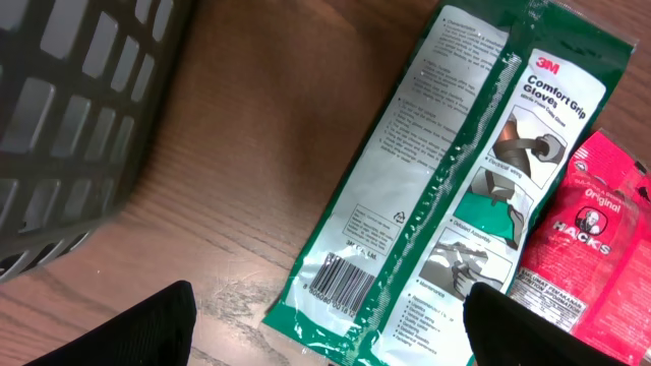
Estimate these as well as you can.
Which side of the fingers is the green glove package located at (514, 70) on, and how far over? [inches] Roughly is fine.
right by 5 in
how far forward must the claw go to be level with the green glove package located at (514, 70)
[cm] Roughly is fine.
16 cm
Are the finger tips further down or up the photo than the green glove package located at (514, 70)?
down
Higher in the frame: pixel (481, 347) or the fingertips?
the fingertips
